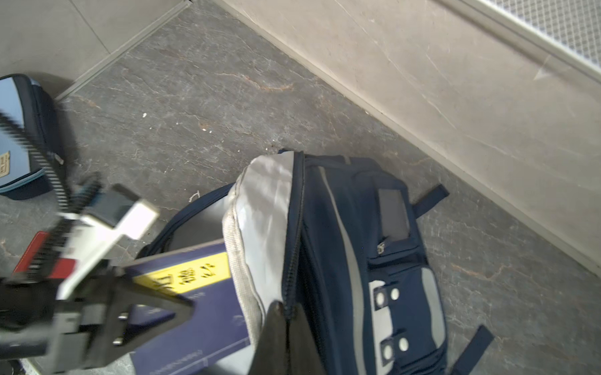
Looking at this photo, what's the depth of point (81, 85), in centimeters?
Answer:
45.6 cm.
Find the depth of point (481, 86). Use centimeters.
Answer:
39.4 cm.
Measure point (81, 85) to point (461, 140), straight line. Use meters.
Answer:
0.816 m.
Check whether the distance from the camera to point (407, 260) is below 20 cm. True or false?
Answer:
False.
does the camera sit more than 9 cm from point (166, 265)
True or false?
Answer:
True.
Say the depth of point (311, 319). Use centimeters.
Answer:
21.7 cm.
